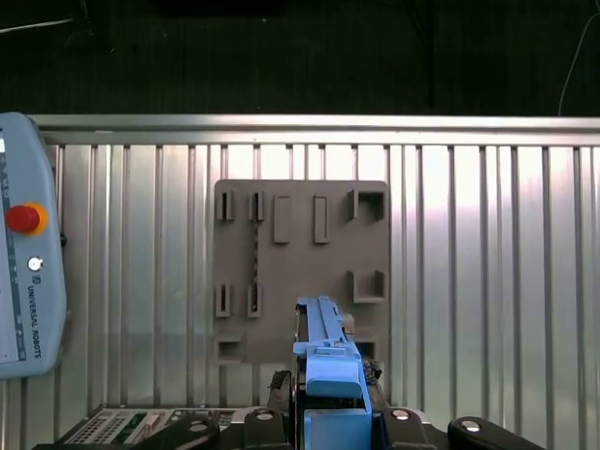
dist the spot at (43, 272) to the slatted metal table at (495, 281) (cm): 52.3
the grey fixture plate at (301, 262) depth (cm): 45.4
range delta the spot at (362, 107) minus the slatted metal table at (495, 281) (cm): 82.2
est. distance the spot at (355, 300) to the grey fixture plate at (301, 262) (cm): 7.9
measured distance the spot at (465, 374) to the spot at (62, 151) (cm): 56.2
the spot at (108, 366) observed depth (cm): 45.5
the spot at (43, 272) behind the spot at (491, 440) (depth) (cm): 32.0
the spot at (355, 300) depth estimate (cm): 41.7
